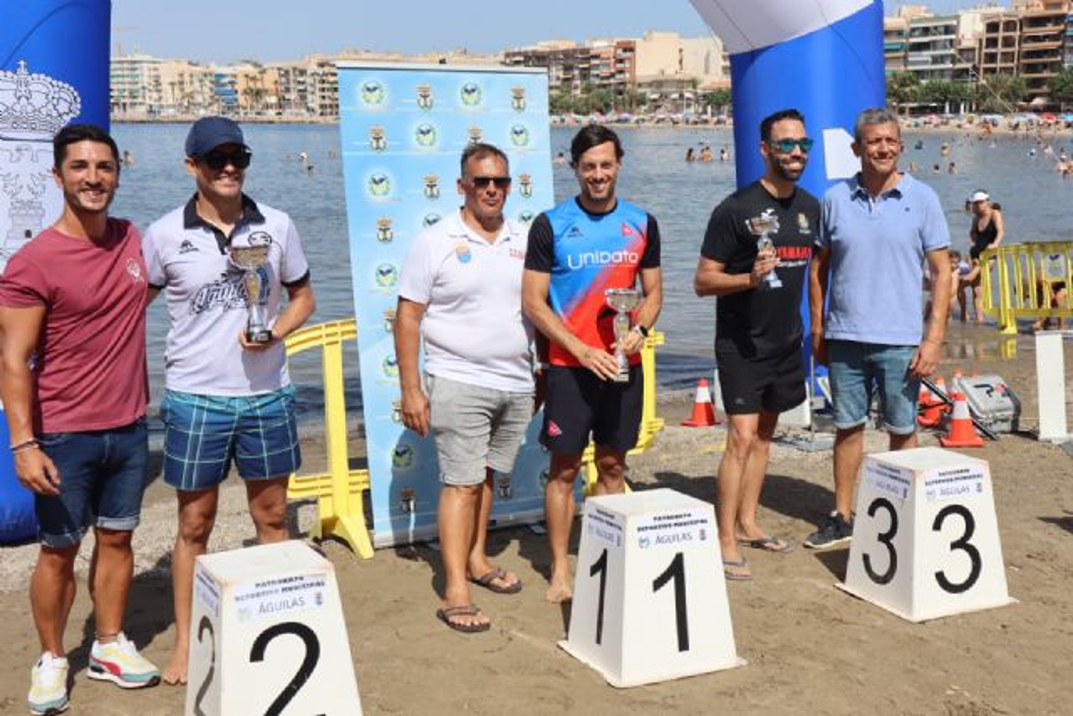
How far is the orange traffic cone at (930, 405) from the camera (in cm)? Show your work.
Edge pixels: (924, 382), (923, 427)
Real span ~ 34.1 cm
Apparent span = sqrt((924 - 923)**2 + (427 - 382)**2) = 45 px
Focal length ~ 1110 px
Depth = focal length * real span / apparent span = 1110 * 34.1 / 45 = 841.1 cm
